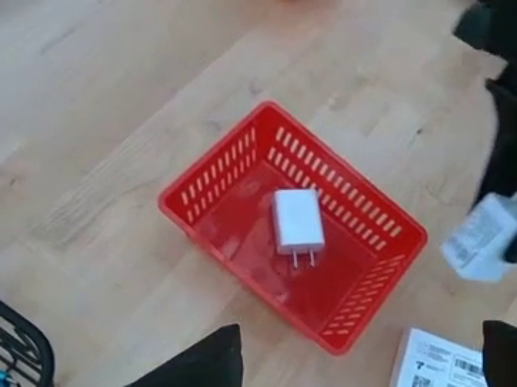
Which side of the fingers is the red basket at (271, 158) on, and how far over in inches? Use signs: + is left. 1.8
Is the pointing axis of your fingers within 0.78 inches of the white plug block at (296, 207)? no
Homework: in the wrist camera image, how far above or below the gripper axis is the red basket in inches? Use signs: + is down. -0.2
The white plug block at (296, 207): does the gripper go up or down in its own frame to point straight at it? down
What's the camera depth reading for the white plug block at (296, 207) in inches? 13.4
